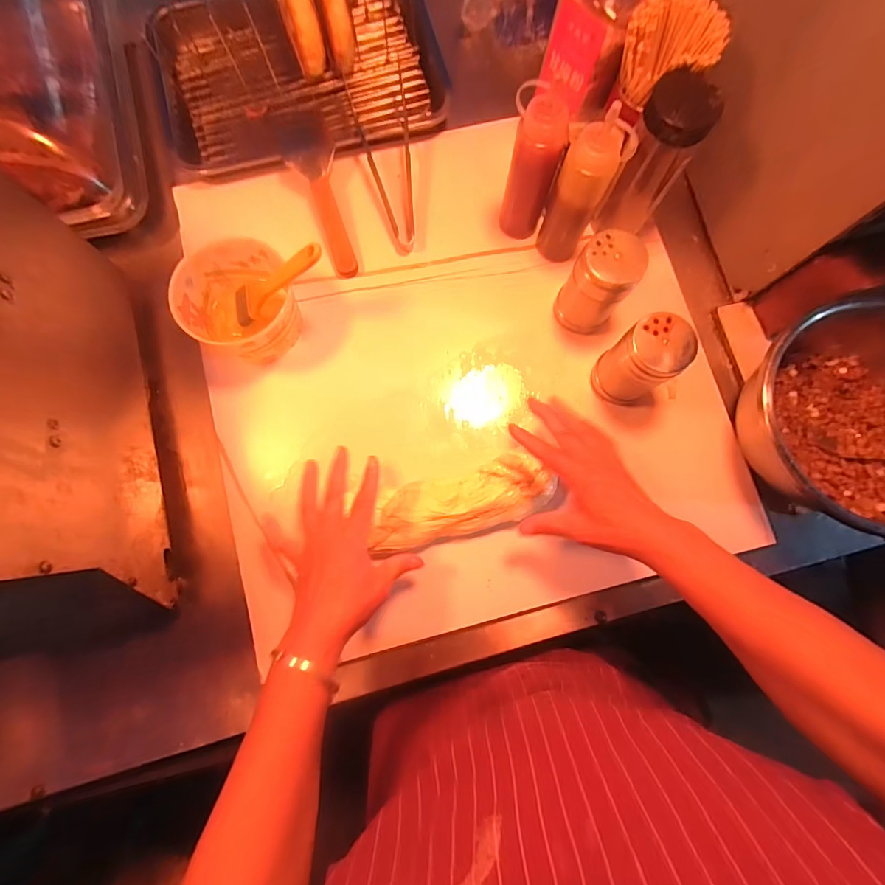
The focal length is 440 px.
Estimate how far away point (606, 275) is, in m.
0.44
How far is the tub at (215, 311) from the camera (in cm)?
47.5
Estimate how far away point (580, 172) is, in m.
0.43
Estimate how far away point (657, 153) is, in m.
0.42
